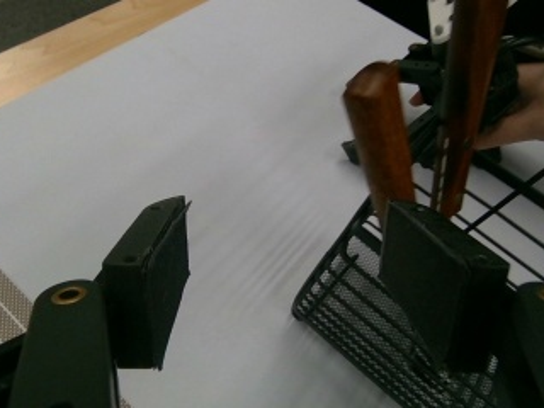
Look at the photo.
<question>I'm checking: point <181, 67> further than 24 cm from the camera?</question>
<answer>Yes</answer>
<question>Find the distance between point <379, 194> and the camera.</question>
<answer>10.3 cm</answer>
<question>Could you estimate how far point <82, 276> is from the camera?</question>
<answer>23.5 cm</answer>
<question>What's the distance from my viewpoint to point <14, 313>?</question>
<answer>21.5 cm</answer>
